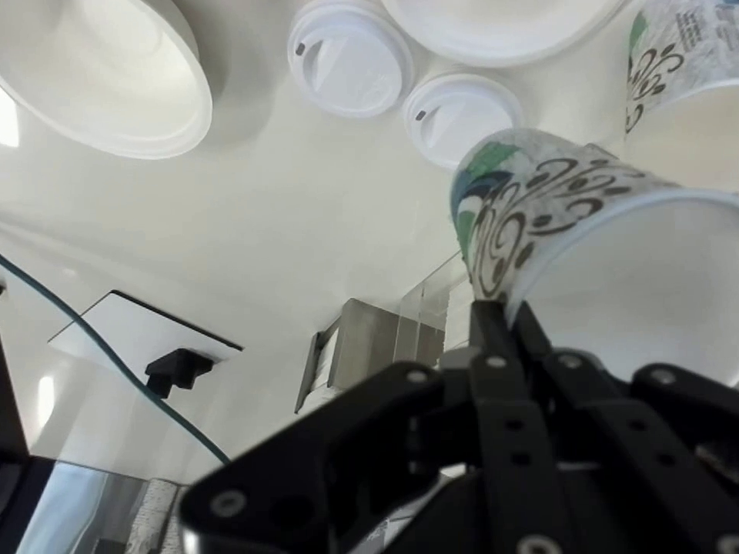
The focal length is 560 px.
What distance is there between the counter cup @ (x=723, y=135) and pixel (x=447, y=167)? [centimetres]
Best guess: 20.5 cm.
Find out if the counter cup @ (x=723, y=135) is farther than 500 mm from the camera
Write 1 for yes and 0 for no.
0
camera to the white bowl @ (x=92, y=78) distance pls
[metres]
Approximately 0.437 m.
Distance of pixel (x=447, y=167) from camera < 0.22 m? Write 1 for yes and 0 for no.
0
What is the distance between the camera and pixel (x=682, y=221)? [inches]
It's roughly 7.1 in from the lens.
